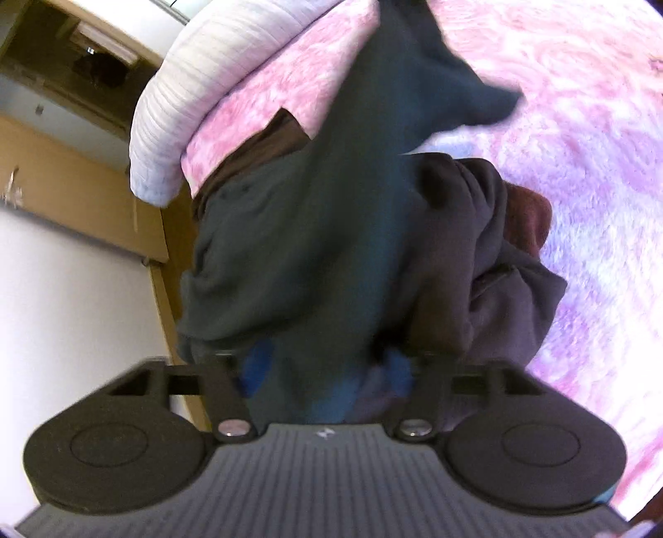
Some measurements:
[request] In this photo, does the spot at x=121, y=287 lie less than 100in from the point the shot was taken from? Yes or no?
[reply] Yes
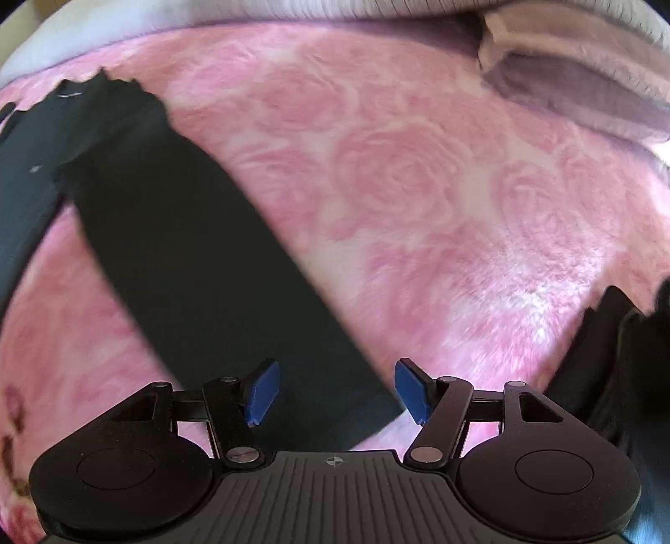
[request] In this photo, does the spot at x=532, y=126 lie less than 6in from the point the shot was taken from? Yes or no?
[reply] No
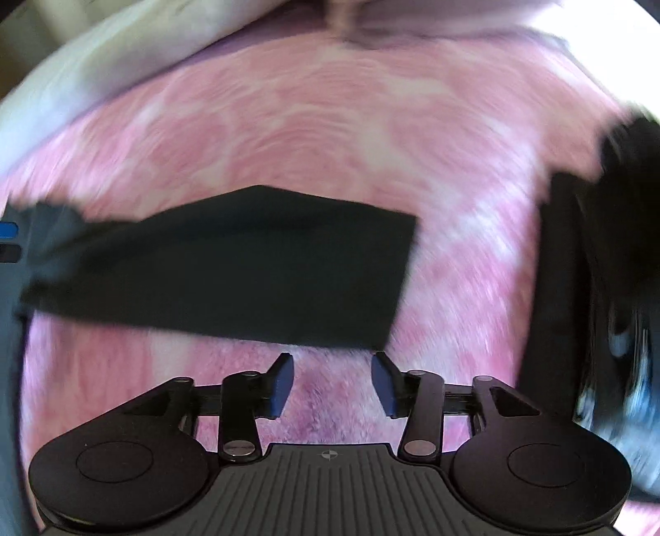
[request] In this photo, does the spot at x=430, y=69 lie less than 20in from the point the shot was taken from? Yes or no?
[reply] Yes
